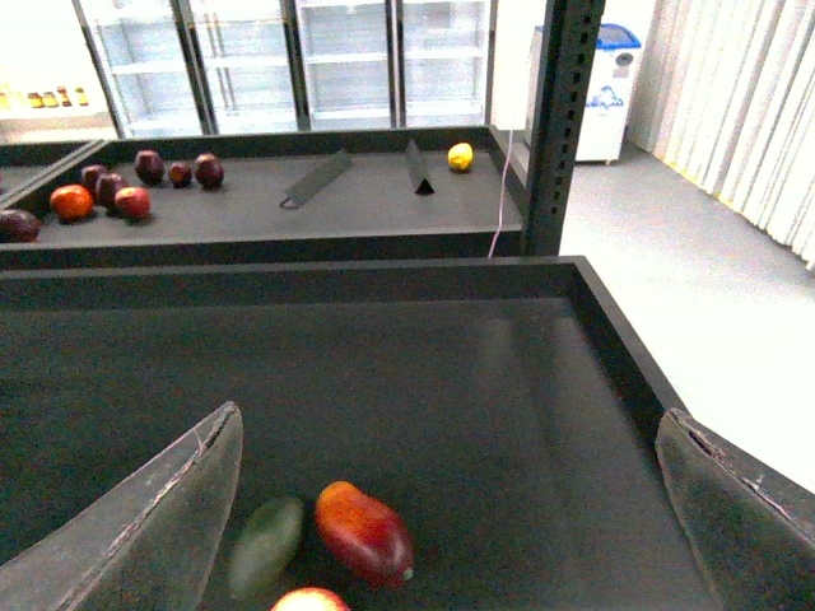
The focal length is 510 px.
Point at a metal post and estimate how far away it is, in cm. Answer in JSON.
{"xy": [560, 129], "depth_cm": 74.4}
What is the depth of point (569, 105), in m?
0.72
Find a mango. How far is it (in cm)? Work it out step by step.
Location: (364, 532)
Edge pixels: (319, 496), (412, 573)
Size in the image = √((412 - 319)² + (573 - 496)²) = 121 px
Physical size ≈ 11.6 cm
Distance from the camera = focal length · physical size / size in the image = 510 · 11.6 / 121 = 48.9 cm
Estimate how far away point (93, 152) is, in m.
1.43
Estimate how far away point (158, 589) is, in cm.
7.2
